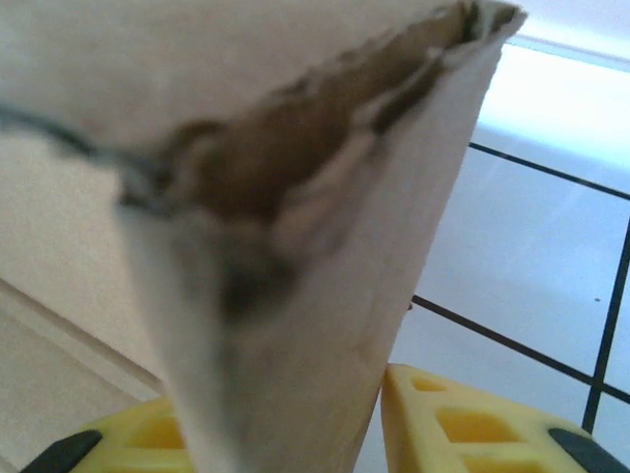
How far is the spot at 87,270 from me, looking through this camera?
20.0 cm.
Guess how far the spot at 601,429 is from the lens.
15.1 cm.
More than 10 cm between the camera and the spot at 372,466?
Yes.
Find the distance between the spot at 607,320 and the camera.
17.2 cm.
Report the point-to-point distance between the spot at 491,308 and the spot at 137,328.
15.8 cm.
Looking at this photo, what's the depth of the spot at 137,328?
18.4 cm.
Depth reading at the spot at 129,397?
16.8 cm.
